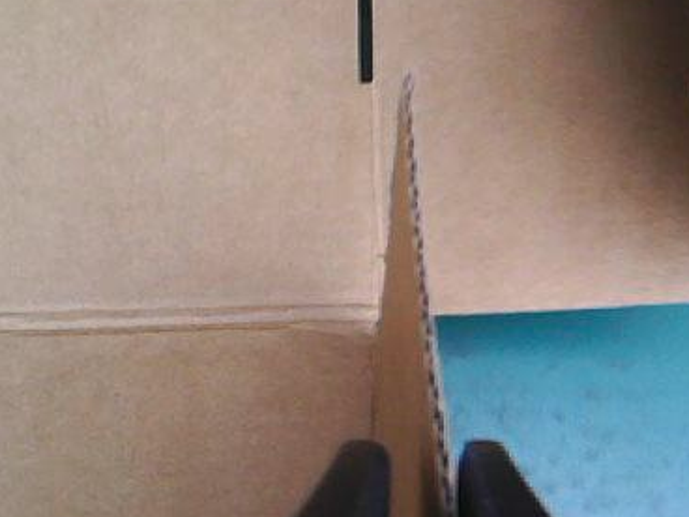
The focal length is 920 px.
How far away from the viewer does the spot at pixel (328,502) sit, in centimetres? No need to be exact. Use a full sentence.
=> The depth of the spot at pixel (328,502) is 10 centimetres.
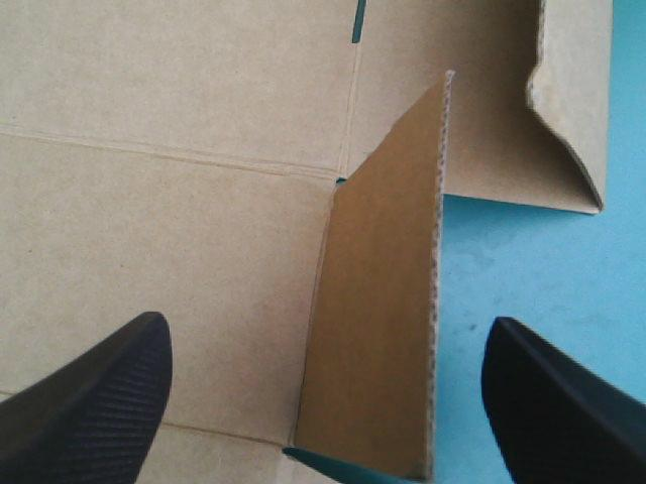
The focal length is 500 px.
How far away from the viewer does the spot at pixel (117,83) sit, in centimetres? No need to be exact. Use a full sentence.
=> The depth of the spot at pixel (117,83) is 22 centimetres.
